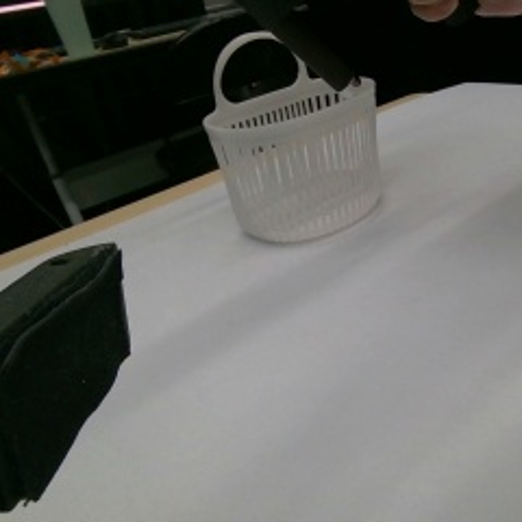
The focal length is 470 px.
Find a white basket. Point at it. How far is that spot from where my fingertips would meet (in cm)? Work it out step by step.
Where the fingertips would meet: pixel (364, 269), depth ≈ 11.2 cm
White basket: pixel (294, 135), depth ≈ 31.4 cm
Forward = object depth - fingertip depth = 31.4 - 11.2 = 20.2 cm
Right of the fingertips ≈ -2.8 cm
Down from the fingertips ≈ -8.5 cm
Total distance = sqrt(forward^2 + right^2 + down^2) = sqrt(20.2^2 + (-2.8)^2 + (-8.5)^2) = 22.1 cm
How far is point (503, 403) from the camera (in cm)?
20.8
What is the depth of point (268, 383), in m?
0.240
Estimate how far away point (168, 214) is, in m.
0.452
